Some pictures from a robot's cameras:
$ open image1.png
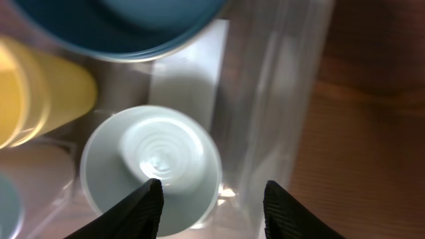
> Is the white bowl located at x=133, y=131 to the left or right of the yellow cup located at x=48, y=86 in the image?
right
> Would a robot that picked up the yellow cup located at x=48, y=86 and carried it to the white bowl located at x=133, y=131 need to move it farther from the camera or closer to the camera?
farther
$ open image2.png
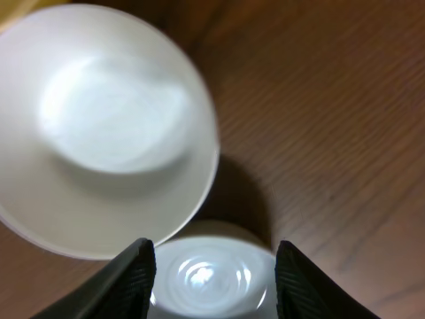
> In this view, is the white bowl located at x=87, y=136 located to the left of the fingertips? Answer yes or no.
yes
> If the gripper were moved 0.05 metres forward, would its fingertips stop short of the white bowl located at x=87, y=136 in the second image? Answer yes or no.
yes
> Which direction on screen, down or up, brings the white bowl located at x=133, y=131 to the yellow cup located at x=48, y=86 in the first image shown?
up
